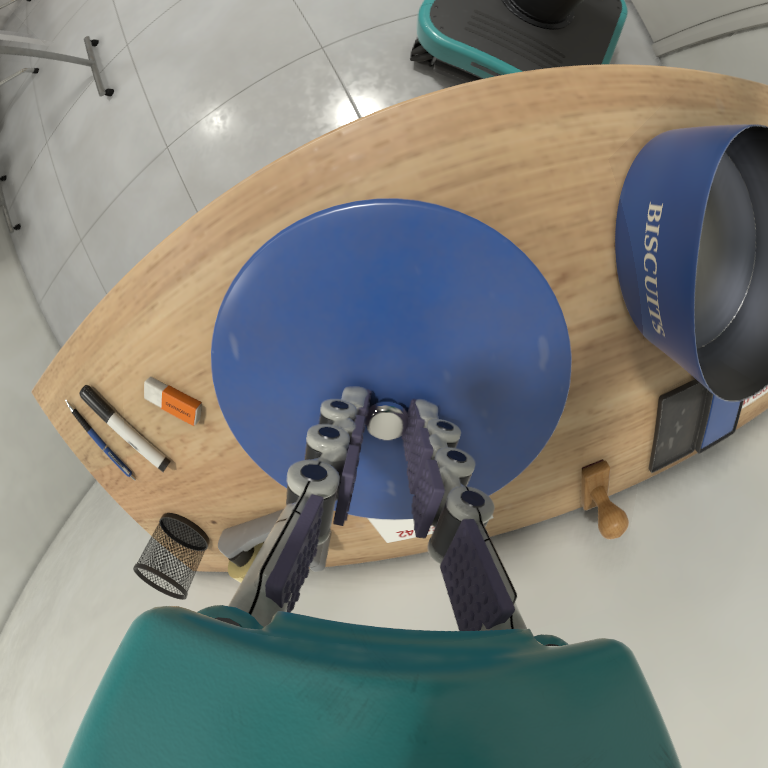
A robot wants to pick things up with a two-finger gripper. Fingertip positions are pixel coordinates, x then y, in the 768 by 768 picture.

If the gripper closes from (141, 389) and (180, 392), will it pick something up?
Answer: No

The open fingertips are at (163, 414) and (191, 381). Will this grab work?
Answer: Yes

